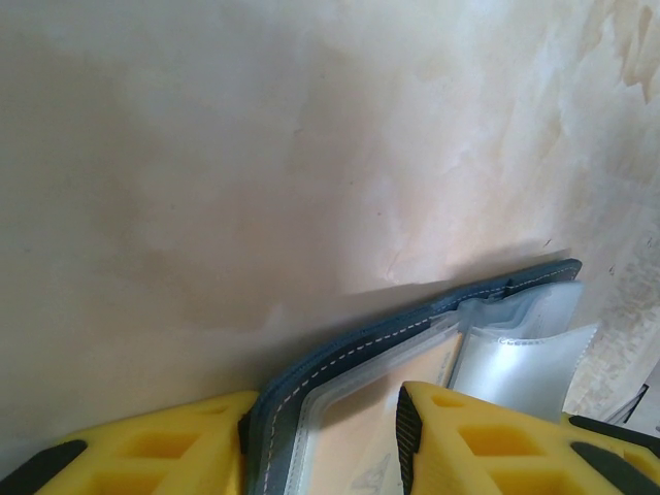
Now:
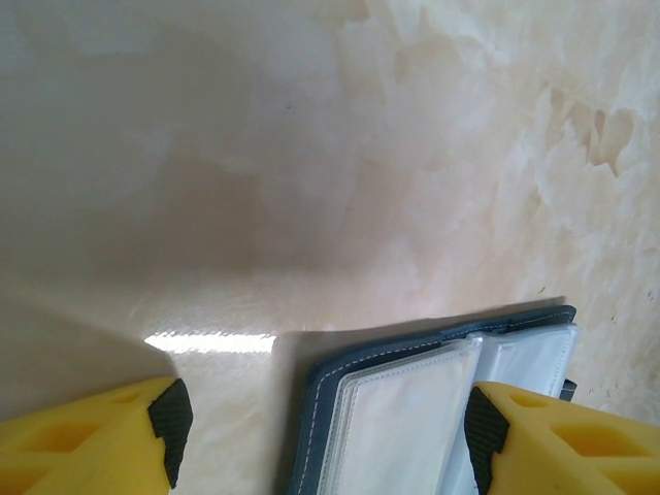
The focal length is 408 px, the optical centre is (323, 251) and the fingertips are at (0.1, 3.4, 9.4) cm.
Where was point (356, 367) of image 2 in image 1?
[326, 375]
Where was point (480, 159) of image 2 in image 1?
[495, 65]
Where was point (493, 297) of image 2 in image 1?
[493, 253]
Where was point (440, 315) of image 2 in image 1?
[429, 279]
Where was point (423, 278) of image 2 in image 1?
[408, 234]
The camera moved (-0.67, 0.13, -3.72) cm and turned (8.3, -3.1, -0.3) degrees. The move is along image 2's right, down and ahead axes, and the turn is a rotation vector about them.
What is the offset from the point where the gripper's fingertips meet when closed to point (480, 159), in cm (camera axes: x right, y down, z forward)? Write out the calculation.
In image 1: (495, 65)
Lens distortion: small
With the camera's turn undone = (495, 65) rotated by (-8.3, 3.1, 0.3) degrees = (512, 130)
Shift in x = 512 − 480 = 32 px
Pixels from centre = 512 − 323 = 189 px
Depth = (focal length × move right − pixels from centre × move ahead) / shift = (408 × (-0.67) − 189 × (-3.72)) / 32 = (-273.36 − (-703.08)) / 32 = 429.72 / 32 = 13.4 cm
Right of the camera = (x − centre x) × depth / focal length = (480 − 323) × 13.4 / 408 = 5.2 cm
Down from the camera = (y − centre y) × depth / focal length = (159 − 251) × 13.4 / 408 = -3.0 cm
Offset = (right, down, depth) − fingertips = (5.2, -3.0, 13.4) − (0.1, 3.4, 9.4) = (5.1, -6.4, 4.0) cm
Between the fingers? no
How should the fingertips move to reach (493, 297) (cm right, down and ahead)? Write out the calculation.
In image 1: (493, 253)
Lens distortion: small
With the camera's turn undone = (493, 253) rotated by (-8.3, 3.1, 0.3) degrees = (522, 314)
Shift in x = 522 − 493 = 29 px
Pixels from centre = 522 − 323 = 199 px
Depth = (focal length × move right − pixels from centre × move ahead) / shift = (408 × (-0.67) − 199 × (-3.72)) / 29 = (-273.36 − (-740.28)) / 29 = 466.92 / 29 = 16.1 cm
Right of the camera = (x − centre x) × depth / focal length = (493 − 323) × 16.1 / 408 = 6.7 cm
Down from the camera = (y − centre y) × depth / focal length = (297 − 251) × 16.1 / 408 = 1.8 cm
Offset = (right, down, depth) − fingertips = (6.7, 1.8, 16.1) − (0.1, 3.4, 9.4) = (6.6, -1.6, 6.7) cm
Between the fingers? no
